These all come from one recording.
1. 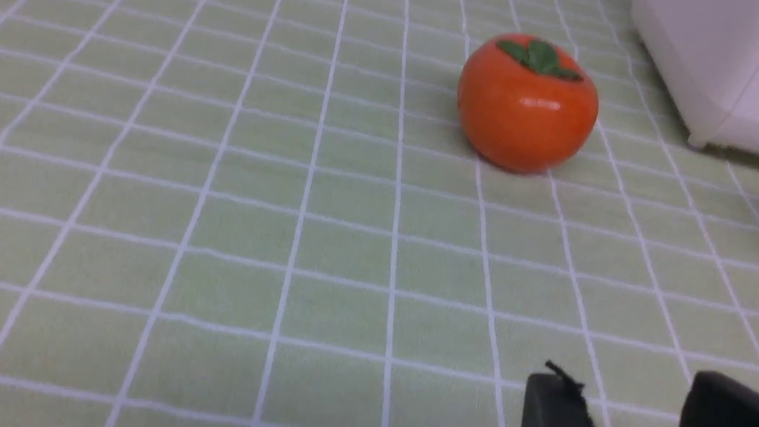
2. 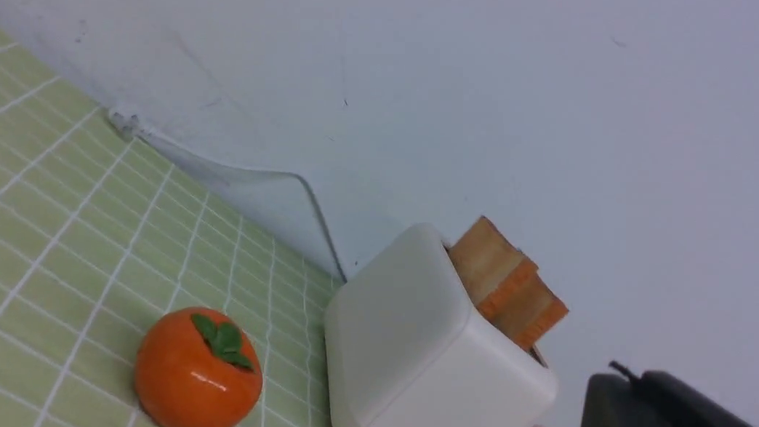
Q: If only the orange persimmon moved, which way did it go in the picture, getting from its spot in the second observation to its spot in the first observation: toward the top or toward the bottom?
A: Toward the top.
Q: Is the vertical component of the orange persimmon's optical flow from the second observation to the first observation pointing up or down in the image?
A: Up.
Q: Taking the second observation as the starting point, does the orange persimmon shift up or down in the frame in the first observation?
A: Up.
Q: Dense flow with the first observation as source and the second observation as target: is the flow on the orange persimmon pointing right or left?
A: Left.
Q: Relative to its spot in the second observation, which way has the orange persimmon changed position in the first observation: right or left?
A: Right.
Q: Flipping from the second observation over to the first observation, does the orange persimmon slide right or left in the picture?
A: Right.
